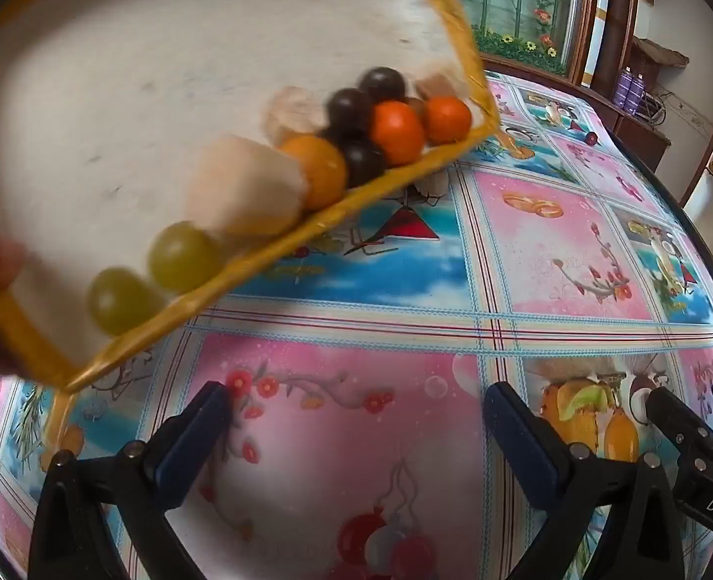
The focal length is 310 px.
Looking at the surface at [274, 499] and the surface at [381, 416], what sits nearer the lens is the surface at [274, 499].
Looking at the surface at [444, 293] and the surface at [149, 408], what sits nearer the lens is the surface at [149, 408].
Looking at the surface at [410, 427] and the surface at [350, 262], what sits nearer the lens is the surface at [410, 427].
